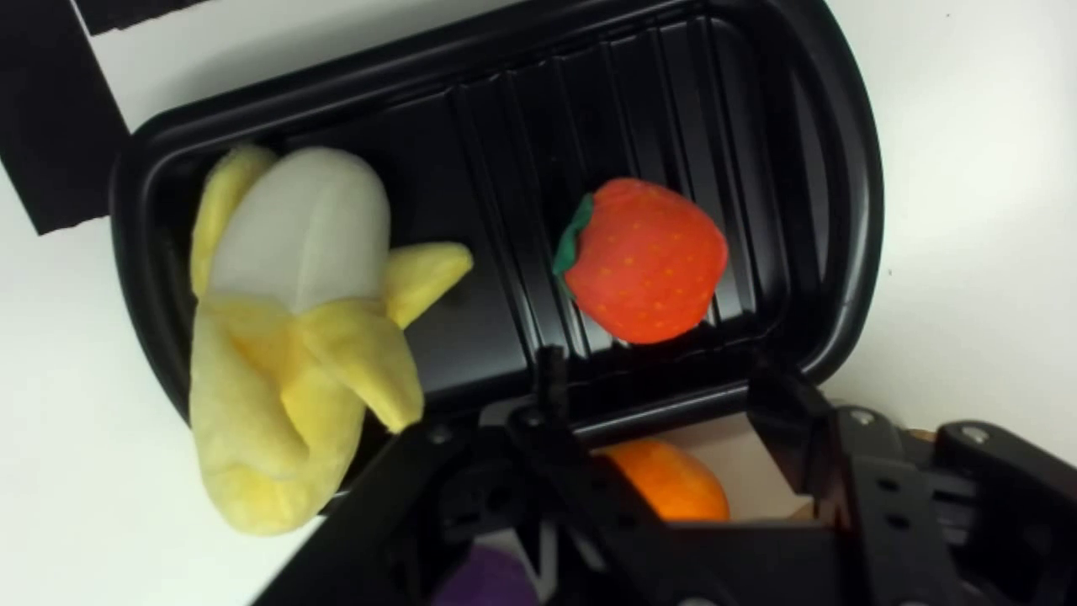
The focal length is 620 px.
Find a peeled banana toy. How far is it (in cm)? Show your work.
Position in the image: (312, 295)
Opposite edges: (237, 529), (360, 159)
Span in pixels = √((360 - 237)² + (529 - 159)²) = 390 px
Real span ≈ 12.4 cm
Distance from the camera = focal length · real span / span in pixels = 620 · 12.4 / 390 = 19.7 cm
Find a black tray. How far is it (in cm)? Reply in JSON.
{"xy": [548, 98], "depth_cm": 21.7}
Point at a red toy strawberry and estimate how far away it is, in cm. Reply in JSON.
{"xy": [641, 251], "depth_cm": 18.7}
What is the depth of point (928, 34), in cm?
21.7
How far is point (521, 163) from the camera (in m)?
0.224
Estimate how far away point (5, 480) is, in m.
0.266
